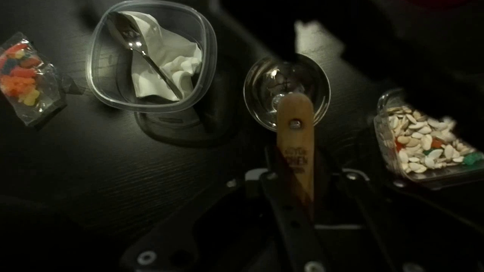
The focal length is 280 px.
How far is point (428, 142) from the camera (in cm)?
40.8
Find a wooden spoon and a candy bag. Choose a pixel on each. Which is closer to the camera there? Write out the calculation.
Wooden spoon: at (297, 138), depth ≈ 15.0 cm
Candy bag: at (23, 79), depth ≈ 43.8 cm
Compare the depths: 15.0 < 43.8
Answer: wooden spoon
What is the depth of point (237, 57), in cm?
46.4
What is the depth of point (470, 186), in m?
0.419
